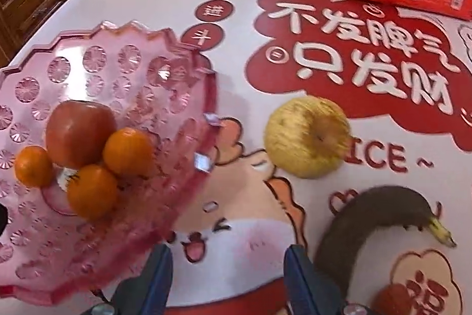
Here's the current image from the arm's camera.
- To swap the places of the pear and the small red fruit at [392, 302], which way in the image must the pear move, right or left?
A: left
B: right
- B: right
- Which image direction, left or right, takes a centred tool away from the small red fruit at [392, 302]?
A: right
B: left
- B: left
